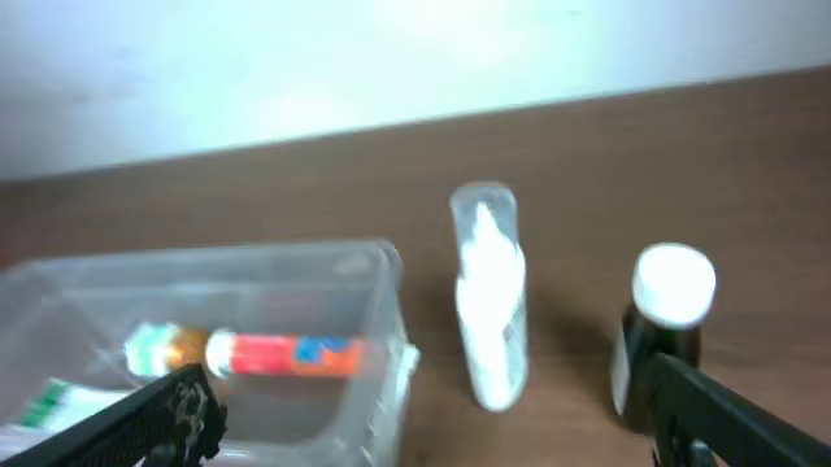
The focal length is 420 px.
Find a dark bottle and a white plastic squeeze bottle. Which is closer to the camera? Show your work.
Dark bottle: pixel (673, 278), depth ≈ 17.9 cm
White plastic squeeze bottle: pixel (503, 369), depth ≈ 23.4 cm
Depths: 17.9 < 23.4
Closer: dark bottle
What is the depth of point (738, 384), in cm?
24.5
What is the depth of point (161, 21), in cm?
58.2
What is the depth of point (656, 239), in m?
0.346
